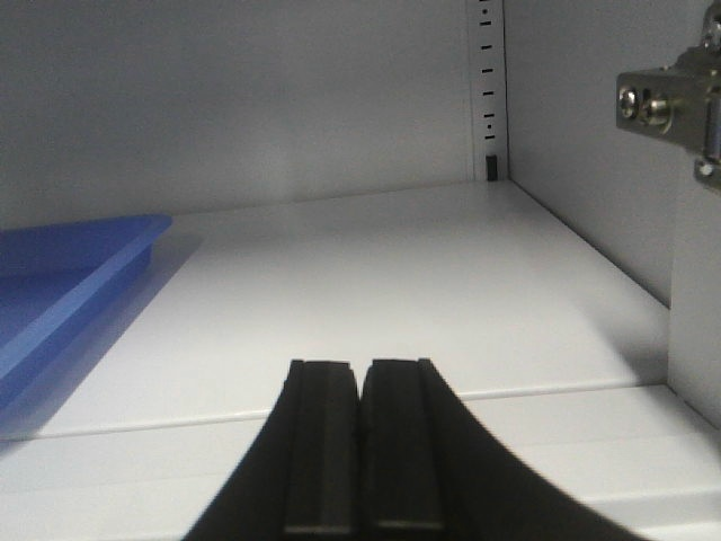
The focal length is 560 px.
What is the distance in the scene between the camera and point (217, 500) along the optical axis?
7.2 cm

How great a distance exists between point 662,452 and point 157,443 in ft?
0.56

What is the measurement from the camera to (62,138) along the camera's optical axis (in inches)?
20.89

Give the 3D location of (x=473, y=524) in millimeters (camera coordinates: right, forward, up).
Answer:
(13, 64, -31)

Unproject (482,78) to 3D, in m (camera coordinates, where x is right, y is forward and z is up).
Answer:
(0.109, 0.500, 0.159)

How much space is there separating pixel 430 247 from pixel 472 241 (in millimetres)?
28

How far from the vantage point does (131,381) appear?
245 millimetres

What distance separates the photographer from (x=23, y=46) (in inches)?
19.82

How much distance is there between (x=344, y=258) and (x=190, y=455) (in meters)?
0.19

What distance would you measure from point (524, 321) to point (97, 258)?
29.3cm

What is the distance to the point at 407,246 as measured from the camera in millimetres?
374

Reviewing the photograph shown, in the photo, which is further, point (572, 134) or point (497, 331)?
point (572, 134)

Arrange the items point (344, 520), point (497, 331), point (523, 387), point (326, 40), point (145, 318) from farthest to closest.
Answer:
point (326, 40), point (145, 318), point (497, 331), point (523, 387), point (344, 520)

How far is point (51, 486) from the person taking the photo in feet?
0.63

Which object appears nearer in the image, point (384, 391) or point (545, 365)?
point (384, 391)

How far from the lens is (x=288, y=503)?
7.4 cm

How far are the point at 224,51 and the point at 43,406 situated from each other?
36.6 centimetres

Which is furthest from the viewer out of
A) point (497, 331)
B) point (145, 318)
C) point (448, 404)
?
point (145, 318)

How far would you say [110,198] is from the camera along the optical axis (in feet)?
1.80

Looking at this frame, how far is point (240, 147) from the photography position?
53.1cm

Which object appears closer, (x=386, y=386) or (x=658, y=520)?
(x=386, y=386)

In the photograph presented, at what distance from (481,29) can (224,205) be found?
0.29 m

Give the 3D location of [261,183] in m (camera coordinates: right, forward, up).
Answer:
(-0.098, 0.540, 0.070)
